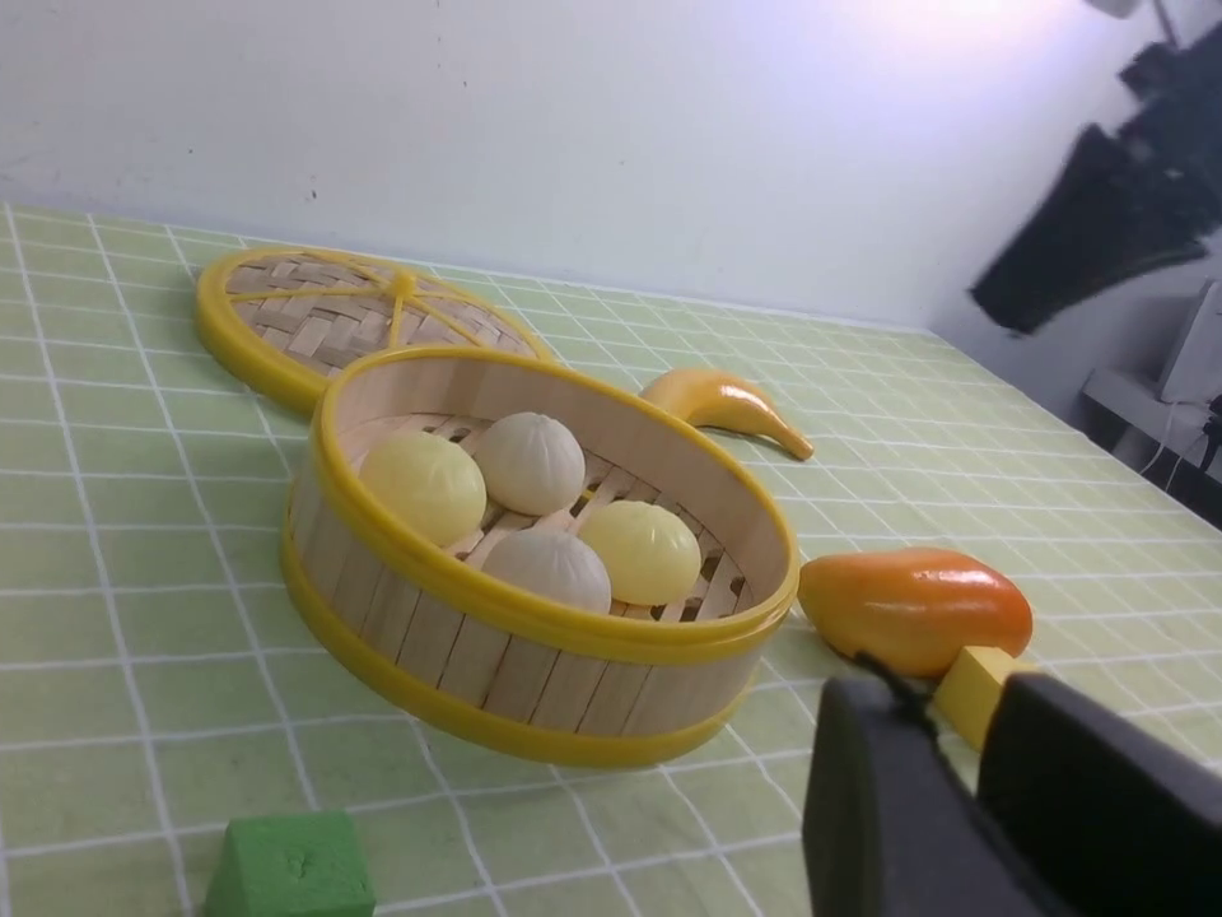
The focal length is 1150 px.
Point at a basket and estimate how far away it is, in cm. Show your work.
Location: (568, 685)
Opposite edges: (304, 465), (759, 655)
Span in the image = sqrt((759 - 304)^2 + (655 - 465)^2) = 493 px
Physical span: about 19.5 cm
Depth = focal length * physical span / span in the image = 1150 * 19.5 / 493 = 45.5 cm
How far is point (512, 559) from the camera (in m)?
0.437
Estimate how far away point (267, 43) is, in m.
0.726
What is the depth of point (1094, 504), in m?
0.910
